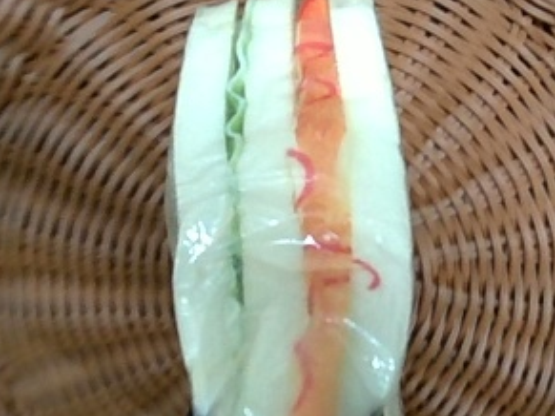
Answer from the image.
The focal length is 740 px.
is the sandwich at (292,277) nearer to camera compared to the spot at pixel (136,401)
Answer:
Yep.
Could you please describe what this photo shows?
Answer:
A sandwich in clear plastic wrap is standing on its side against brown woven wicker. Pale bread surrounds a thin green layer and a thicker orange layer, with curly red strips along the orange one. The wrap has some shiny reflections on it.
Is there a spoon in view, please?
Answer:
No, there is no spoon in view.
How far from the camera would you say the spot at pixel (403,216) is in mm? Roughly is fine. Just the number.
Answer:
151
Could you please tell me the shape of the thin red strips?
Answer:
They are thin and curved, like small hooks or curls.
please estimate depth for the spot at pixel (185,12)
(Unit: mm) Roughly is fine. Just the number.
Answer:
234
